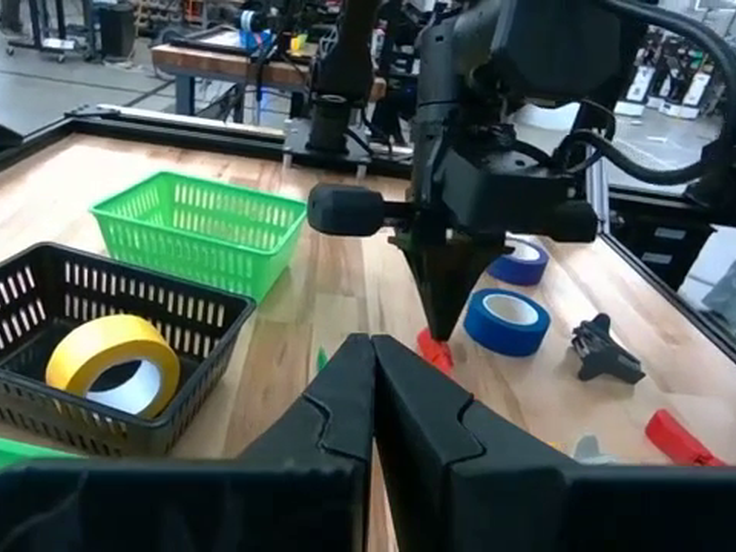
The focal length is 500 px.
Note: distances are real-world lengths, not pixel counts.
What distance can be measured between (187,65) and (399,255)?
1655mm

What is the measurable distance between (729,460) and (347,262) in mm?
320

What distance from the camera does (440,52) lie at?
0.302 m

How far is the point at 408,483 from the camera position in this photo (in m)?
0.077

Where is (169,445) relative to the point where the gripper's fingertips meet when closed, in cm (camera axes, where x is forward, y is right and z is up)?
(14.4, -10.6, -7.0)

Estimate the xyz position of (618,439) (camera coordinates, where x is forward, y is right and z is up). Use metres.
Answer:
(0.334, 0.162, -0.106)

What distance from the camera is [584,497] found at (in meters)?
0.036

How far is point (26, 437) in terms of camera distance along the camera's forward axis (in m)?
0.248

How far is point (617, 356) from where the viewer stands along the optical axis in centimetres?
38.8

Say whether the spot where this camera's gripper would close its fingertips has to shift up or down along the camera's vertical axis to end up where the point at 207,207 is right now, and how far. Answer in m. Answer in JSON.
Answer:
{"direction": "up", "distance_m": 0.086}

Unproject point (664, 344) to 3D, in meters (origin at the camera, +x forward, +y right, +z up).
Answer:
(0.450, 0.256, -0.059)

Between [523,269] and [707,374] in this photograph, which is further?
[523,269]

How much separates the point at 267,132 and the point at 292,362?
22.53 inches

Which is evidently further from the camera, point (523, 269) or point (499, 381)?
point (523, 269)

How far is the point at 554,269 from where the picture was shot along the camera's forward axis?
561 mm

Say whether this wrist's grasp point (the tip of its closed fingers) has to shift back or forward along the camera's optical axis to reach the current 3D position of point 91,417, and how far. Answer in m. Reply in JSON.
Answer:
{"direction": "forward", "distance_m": 0.115}

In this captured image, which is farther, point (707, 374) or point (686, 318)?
point (686, 318)

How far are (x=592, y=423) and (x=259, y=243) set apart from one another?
0.312 m

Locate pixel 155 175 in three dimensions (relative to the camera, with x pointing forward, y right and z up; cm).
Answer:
(45.0, -20.0, 9.4)

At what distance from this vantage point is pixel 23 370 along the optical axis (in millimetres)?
288

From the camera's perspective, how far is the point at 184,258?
0.380 metres

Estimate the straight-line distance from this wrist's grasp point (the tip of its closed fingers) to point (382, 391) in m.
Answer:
0.022

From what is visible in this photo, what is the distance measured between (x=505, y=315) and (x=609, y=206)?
0.475 meters

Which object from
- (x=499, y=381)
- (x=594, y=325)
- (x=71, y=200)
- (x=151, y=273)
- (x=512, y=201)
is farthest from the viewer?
(x=71, y=200)

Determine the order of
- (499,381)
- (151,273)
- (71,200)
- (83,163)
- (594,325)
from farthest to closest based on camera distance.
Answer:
(83,163) > (71,200) > (594,325) > (499,381) > (151,273)

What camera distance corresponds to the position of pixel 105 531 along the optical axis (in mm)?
35

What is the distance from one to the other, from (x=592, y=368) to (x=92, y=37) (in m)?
4.669
